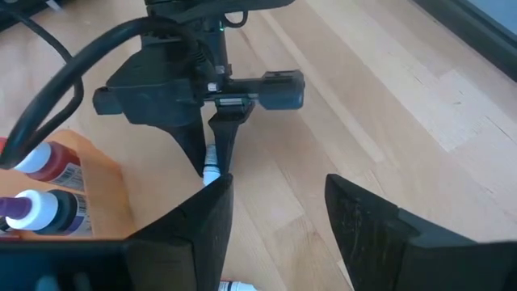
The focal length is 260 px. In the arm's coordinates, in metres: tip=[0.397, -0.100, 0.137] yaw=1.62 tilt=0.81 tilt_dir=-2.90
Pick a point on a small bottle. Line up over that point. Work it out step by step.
Small bottle: pixel (51, 165)
Going straight down, the gripper lands at: (301, 231)
Offset right in the picture ≈ -0.198 m
Offset up in the picture ≈ 0.046 m
Picture right, in the arm's axes = (cos(yaw), sin(yaw)) = (cos(1.62), sin(1.62)) = (-0.049, 0.999)
Picture up, in the arm's axes = (-sin(yaw), cos(yaw)) = (-0.999, -0.049)
Move = offset right · picture right + offset up · picture up = -0.198 · (-0.049, 0.999) + 0.046 · (-0.999, -0.049) = (-0.036, -0.200) m
Goal = tip + move = (0.397, -0.100) + (-0.036, -0.200) = (0.361, -0.300) m
Distance to move = √((-0.036)² + (-0.200)²) = 0.203 m
Lined up before moving (within 0.02 m)? 0.203 ≥ 0.02, so no
